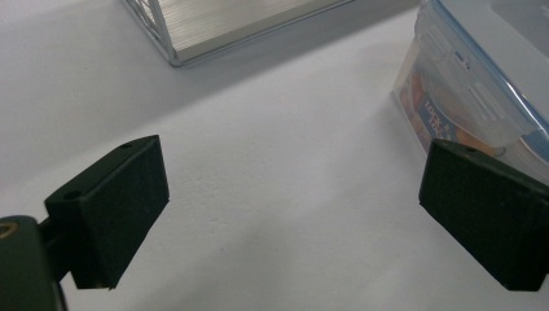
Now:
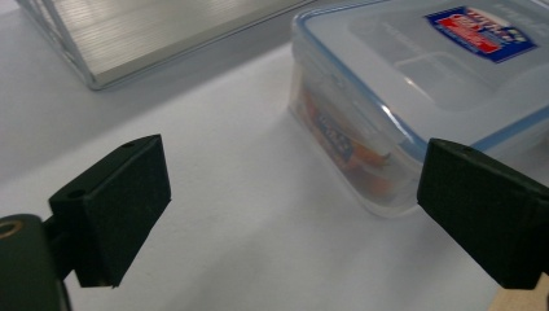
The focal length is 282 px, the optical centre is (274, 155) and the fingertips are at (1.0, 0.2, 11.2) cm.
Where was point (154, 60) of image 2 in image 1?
[233, 39]
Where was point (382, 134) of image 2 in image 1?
[504, 123]
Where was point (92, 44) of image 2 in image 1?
[175, 22]
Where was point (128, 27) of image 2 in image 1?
[209, 6]
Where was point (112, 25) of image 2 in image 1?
[193, 4]
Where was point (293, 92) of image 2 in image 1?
[401, 74]
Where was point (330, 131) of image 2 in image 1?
[434, 119]
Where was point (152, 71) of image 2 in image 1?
[229, 51]
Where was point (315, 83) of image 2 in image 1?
[432, 62]
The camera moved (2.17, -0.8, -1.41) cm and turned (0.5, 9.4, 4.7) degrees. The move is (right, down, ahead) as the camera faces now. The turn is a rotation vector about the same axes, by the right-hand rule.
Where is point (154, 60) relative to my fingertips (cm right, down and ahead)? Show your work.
Same point in image 1: (233, 39)
Lens distortion: small
Without the rotation = (233, 39) rotated by (-0.5, -9.4, -4.7) degrees = (175, 43)
Parallax in x = 175 - 154 = 21 px
Pixels from centre = 175 - 274 = -99 px
Depth = (focal length * move right - pixels from centre * move ahead) / parallax = (282 * 2.17 - (-99) * (-1.41)) / 21 = (611.94 - 139.59) / 21 = 472.35 / 21 = 22.5 cm
Right of the camera = (x - centre x) * depth / focal length = (154 - 274) * 22.5 / 282 = -9.6 cm
Down from the camera = (y - centre y) * depth / focal length = (60 - 155) * 22.5 / 282 = -7.6 cm
Offset = (right, down, depth) - fingertips = (-9.6, -7.6, 22.5) - (1.0, 0.2, 11.2) = (-10.6, -7.8, 11.3) cm
Would closing now pinch that exact spot? no
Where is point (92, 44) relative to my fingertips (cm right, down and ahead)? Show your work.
Same point in image 1: (175, 22)
Lens distortion: small
Without the rotation = (175, 22) rotated by (-0.5, -9.4, -4.7) degrees = (108, 26)
Parallax in y = 26 - 44 = -18 px
Pixels from centre = 26 - 155 = -129 px
Depth = (focal length * move down - pixels from centre * move ahead) / parallax = (282 * (-0.8) - (-129) * (-1.41)) / (-18) = (-225.6 - 181.89) / (-18) = -407.49 / (-18) = 22.6 cm
Right of the camera: about -14.7 cm
Down from the camera: about -9.0 cm
Offset = (right, down, depth) - fingertips = (-14.7, -9.0, 22.6) - (1.0, 0.2, 11.2) = (-15.7, -9.2, 11.4) cm
Would closing now pinch that exact spot? no
